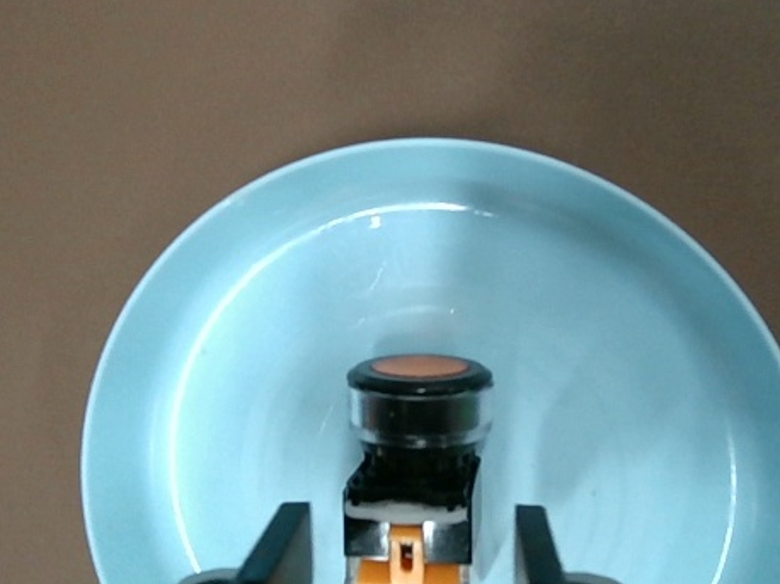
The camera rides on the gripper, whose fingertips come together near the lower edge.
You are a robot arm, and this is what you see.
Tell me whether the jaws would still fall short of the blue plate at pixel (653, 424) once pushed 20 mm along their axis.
no
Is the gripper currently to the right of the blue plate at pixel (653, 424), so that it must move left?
no
